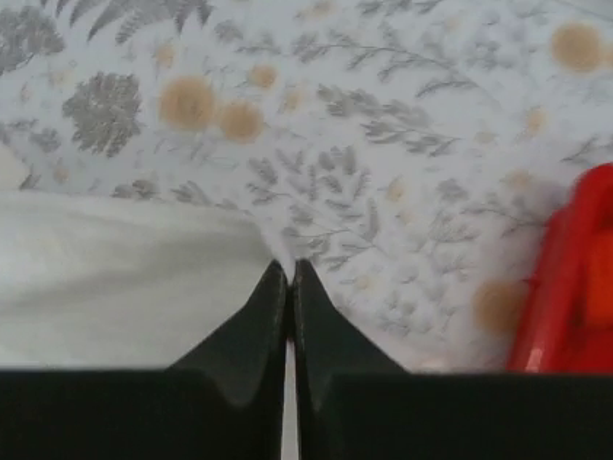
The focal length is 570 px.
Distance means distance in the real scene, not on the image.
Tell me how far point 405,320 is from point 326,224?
0.278ft

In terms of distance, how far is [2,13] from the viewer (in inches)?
16.13

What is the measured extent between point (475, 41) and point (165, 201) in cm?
25.6

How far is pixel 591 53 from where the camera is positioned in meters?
0.422

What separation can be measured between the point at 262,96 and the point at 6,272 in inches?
8.07

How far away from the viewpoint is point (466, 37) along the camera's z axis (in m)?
0.420

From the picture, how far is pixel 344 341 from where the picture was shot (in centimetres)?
9.3

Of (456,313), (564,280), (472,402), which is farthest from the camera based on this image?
(456,313)

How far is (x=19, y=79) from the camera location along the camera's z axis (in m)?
0.405

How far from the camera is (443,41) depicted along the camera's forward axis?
41.9 centimetres

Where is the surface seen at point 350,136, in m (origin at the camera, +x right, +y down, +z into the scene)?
(0.031, -0.068, 0.409)

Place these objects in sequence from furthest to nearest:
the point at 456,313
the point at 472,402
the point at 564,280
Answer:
the point at 456,313 > the point at 564,280 > the point at 472,402

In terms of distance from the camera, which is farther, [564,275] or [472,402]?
[564,275]

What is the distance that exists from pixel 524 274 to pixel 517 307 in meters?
0.024

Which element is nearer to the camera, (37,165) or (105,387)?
(105,387)

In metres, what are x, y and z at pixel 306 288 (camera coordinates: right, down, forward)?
(0.000, 0.012, 0.121)

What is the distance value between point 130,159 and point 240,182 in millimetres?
81

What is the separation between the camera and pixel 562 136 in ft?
1.360

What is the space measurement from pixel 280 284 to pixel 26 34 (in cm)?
38.2

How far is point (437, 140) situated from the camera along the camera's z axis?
41.1 cm

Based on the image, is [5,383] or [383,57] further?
[383,57]

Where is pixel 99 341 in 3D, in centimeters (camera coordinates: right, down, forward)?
(-12.9, 6.9, 35.9)

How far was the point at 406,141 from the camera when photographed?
0.410m
